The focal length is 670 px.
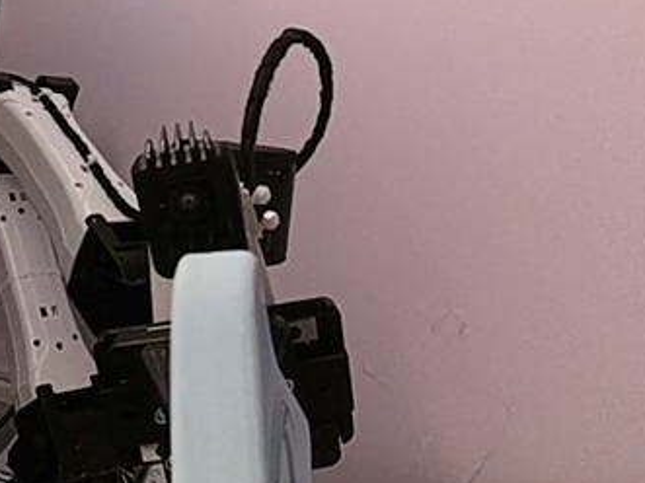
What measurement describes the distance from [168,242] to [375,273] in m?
0.465

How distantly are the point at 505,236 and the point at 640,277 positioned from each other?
171mm

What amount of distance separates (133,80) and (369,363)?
38.5 centimetres

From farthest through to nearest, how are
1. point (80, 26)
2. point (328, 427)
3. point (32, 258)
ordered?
point (80, 26) > point (32, 258) > point (328, 427)

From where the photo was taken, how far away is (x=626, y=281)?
685mm

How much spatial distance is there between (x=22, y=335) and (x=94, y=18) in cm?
33.4

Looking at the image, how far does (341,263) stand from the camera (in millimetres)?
681

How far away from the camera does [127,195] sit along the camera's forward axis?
1.411 feet

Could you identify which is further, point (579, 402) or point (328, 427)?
point (579, 402)

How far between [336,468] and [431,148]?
378mm

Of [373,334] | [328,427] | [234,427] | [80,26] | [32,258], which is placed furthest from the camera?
[373,334]

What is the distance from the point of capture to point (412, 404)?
72.2cm

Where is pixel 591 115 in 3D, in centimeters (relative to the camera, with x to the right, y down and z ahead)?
(27.8, -12.3, 63.8)

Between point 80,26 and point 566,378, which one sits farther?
point 566,378

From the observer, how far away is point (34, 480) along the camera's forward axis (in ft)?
1.487

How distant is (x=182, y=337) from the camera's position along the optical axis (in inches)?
3.41

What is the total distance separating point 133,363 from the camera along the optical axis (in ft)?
0.808

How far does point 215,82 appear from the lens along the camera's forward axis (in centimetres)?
63.2

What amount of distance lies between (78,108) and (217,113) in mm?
146

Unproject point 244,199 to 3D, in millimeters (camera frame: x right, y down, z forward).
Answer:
(-28, -15, 236)

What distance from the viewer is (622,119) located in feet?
2.095

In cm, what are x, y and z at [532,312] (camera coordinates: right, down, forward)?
(22.8, 7.8, 69.4)

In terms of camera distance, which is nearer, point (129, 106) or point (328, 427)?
point (328, 427)
